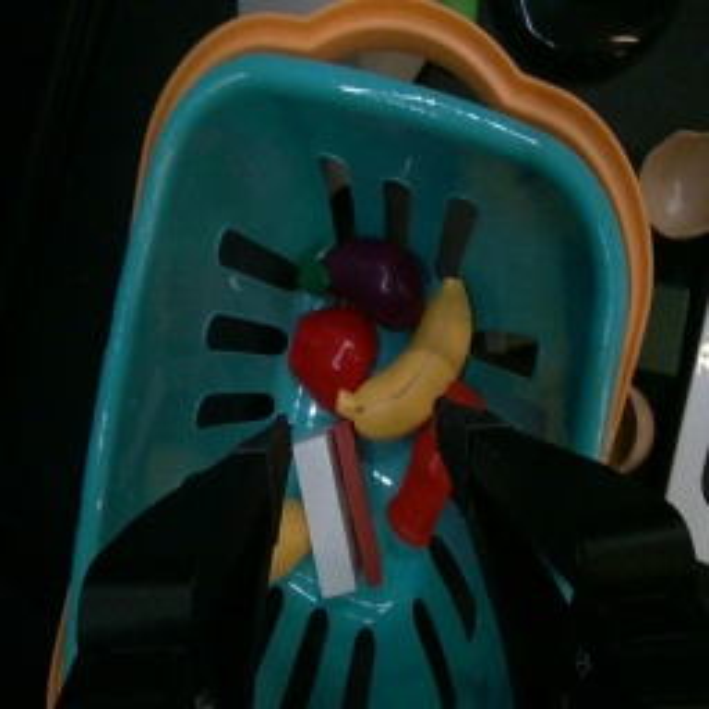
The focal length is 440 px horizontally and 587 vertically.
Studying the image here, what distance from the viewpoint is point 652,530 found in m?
0.073

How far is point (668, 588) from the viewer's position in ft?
0.235

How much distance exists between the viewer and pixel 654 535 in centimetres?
7.2

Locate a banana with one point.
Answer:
(419, 361)

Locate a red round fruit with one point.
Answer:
(339,344)

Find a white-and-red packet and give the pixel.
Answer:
[339,516]

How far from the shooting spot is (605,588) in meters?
0.071

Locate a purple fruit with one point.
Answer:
[375, 272]
